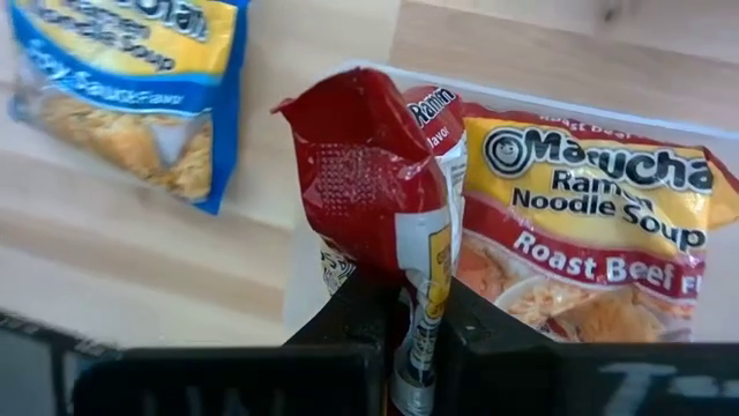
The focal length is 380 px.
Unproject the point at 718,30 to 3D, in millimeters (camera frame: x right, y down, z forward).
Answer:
(150, -75, 159)

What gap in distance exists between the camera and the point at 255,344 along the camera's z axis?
0.266 m

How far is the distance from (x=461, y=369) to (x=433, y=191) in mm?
30

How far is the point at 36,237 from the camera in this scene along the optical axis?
27.6 cm

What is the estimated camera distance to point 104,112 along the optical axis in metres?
0.191

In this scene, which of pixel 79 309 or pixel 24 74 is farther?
pixel 79 309

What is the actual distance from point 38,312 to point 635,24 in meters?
0.442

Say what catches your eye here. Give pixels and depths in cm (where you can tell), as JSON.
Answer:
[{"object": "red packet", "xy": [370, 173], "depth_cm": 7.0}, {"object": "clear container", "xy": [543, 106]}, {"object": "Roast Beef packet", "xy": [577, 231]}]

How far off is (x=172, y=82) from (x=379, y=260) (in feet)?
0.539

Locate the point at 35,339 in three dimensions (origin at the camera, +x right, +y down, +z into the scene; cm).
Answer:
(-28.0, 11.2, 31.4)

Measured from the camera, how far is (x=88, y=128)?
195mm

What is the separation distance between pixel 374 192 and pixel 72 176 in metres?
0.270

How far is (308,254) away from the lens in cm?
23.4

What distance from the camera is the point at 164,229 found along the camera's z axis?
9.83 inches

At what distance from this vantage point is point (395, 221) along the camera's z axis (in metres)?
0.070

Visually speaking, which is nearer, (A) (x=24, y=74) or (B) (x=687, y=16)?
(B) (x=687, y=16)

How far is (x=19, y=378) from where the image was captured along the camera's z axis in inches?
13.19

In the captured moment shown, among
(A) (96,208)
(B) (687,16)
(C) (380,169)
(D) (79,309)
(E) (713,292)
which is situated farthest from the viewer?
(D) (79,309)
